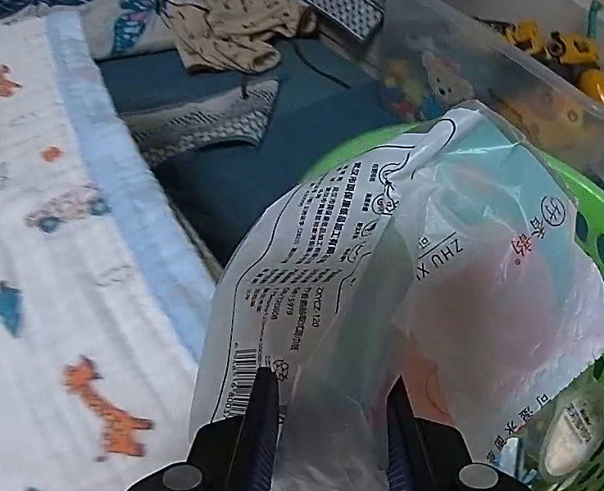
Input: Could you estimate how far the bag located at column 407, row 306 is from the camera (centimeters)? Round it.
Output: 12 cm.
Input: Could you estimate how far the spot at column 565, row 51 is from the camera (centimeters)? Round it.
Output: 66 cm.
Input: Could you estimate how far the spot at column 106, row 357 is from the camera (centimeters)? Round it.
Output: 21 cm.
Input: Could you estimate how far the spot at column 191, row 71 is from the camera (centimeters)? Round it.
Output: 87 cm.
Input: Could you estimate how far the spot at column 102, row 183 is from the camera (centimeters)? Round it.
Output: 27 cm.
